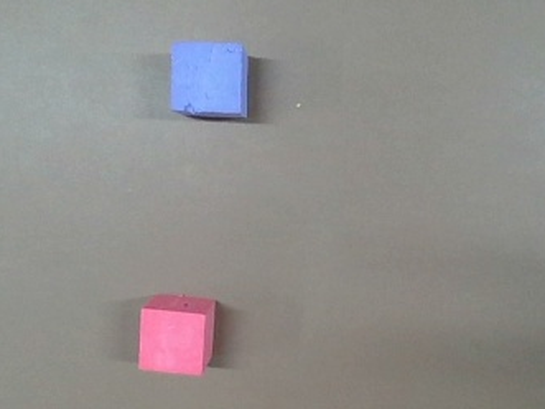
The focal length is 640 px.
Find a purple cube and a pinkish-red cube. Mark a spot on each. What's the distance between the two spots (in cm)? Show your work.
Purple cube: at (208, 89), depth: about 55.1 cm
Pinkish-red cube: at (175, 320), depth: about 58.0 cm
Gap across the image: about 20.5 cm
Depth gap = 58.0 - 55.1 = 2.9 cm
Distance = sqrt(gap across the image^2 + depth gap^2) = sqrt(20.5^2 + 2.9^2) = 20.7 cm
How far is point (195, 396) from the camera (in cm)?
65.2
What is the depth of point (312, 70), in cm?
60.1
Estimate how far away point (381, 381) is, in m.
0.65
